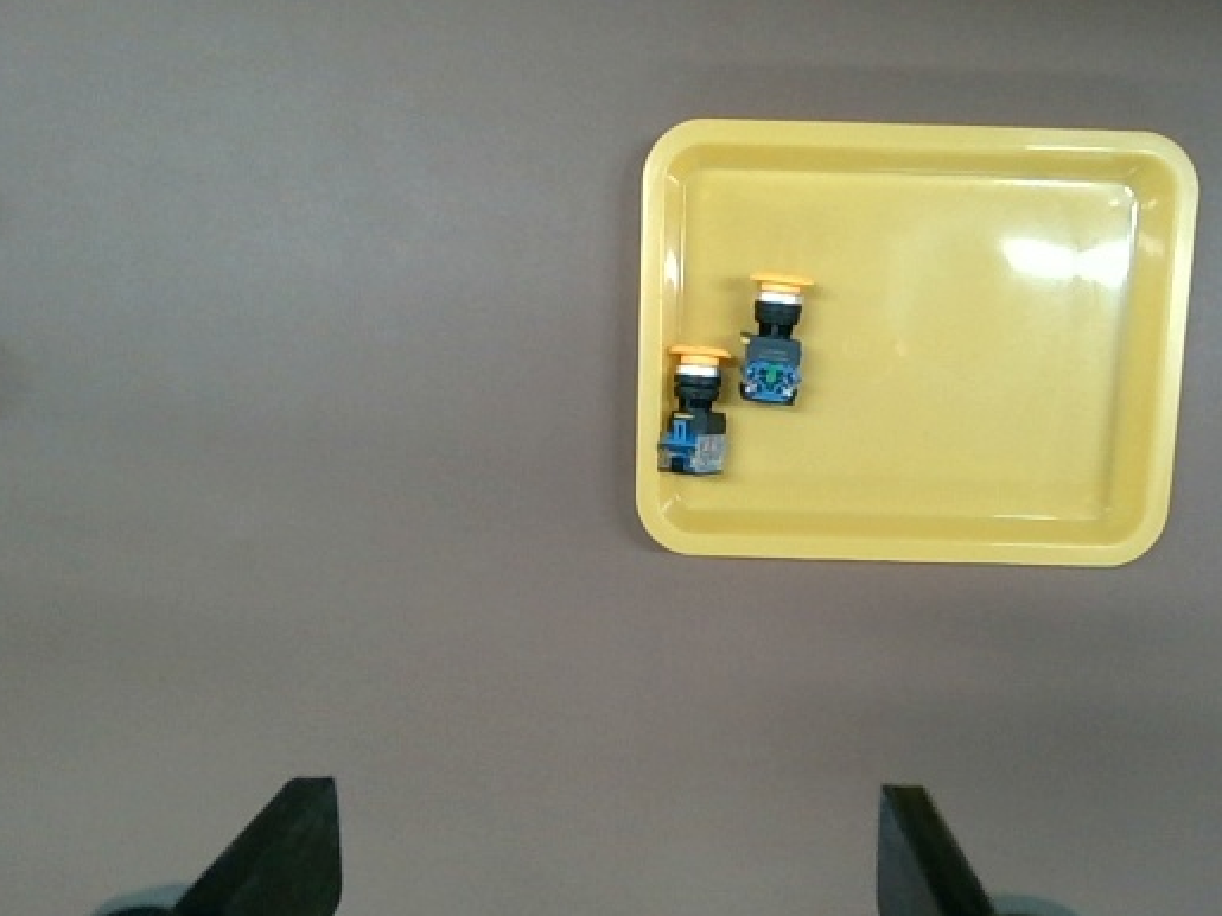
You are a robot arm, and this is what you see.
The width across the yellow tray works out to 332 mm.
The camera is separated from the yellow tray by 585 mm.
